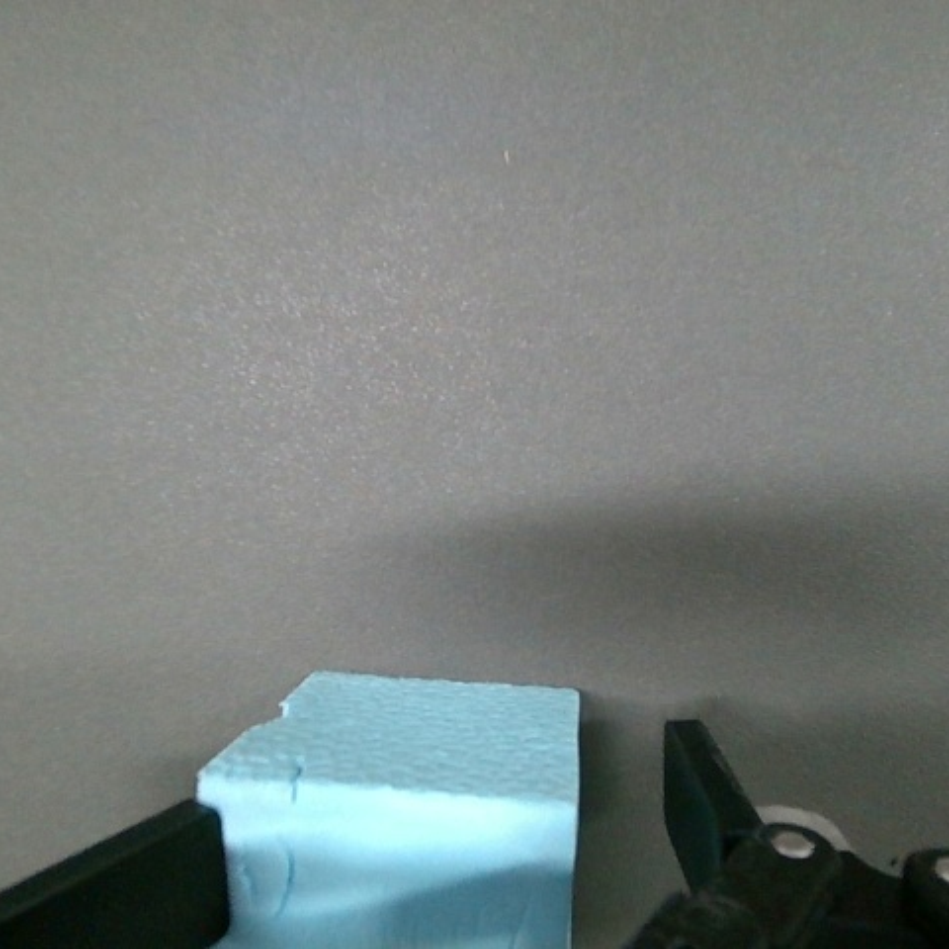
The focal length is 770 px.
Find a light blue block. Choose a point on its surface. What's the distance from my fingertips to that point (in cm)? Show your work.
Where the fingertips would meet: pixel (444, 772), depth ≈ 16.4 cm
Light blue block: pixel (400, 815), depth ≈ 11.8 cm
Ahead = object depth − fingertip depth = 11.8 − 16.4 = -4.6 cm
Right of the fingertips ≈ -0.4 cm
Down from the fingertips ≈ -1.1 cm
Total distance = √(ahead² + right² + down²) = √((-4.6)² + (-0.4)² + (-1.1)²) = 4.7 cm
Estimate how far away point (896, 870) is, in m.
0.160
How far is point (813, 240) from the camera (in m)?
0.157
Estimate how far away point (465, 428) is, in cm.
16.4
